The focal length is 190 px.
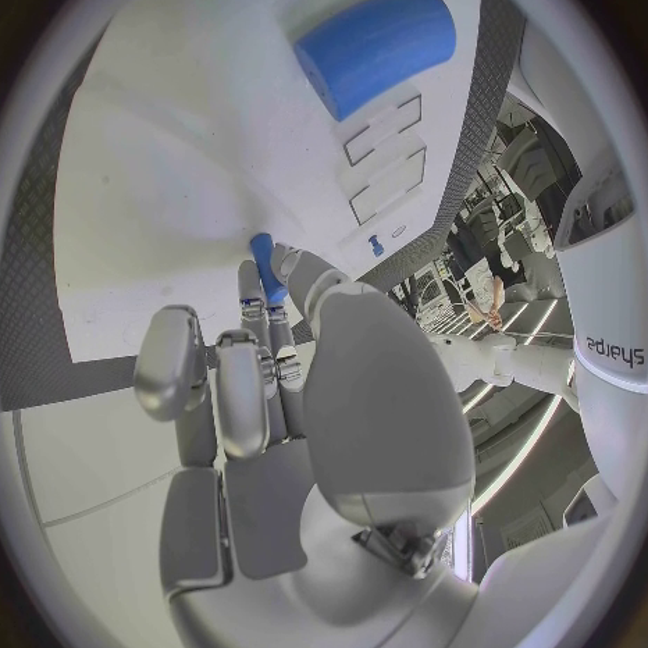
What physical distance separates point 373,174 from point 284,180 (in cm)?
7.0

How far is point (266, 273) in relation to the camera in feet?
0.42

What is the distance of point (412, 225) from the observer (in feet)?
0.82

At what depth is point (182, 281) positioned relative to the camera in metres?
0.12

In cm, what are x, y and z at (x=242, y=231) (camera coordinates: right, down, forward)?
(-5.8, -5.3, 12.1)

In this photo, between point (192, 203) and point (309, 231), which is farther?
point (309, 231)

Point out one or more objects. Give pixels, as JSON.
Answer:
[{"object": "board", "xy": [160, 174]}]

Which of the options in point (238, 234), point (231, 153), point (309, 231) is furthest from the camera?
point (309, 231)

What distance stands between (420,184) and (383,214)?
5.1cm

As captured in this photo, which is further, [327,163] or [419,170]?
[419,170]

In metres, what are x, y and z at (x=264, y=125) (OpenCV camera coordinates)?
(-0.028, -0.077, 0.068)

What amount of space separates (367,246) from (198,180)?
0.21 meters

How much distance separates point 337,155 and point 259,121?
0.179ft

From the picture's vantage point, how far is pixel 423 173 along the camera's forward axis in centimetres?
15.0

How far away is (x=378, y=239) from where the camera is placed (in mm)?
237

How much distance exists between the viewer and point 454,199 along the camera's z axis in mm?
243

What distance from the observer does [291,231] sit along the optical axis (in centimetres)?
14.8

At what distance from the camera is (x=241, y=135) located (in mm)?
67
